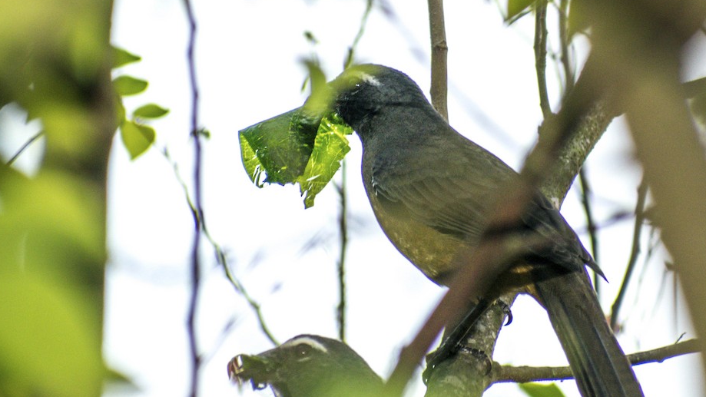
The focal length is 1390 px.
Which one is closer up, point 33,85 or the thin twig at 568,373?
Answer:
That would be point 33,85.
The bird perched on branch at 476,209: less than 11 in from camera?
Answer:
No.
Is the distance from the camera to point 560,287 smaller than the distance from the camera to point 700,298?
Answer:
No.
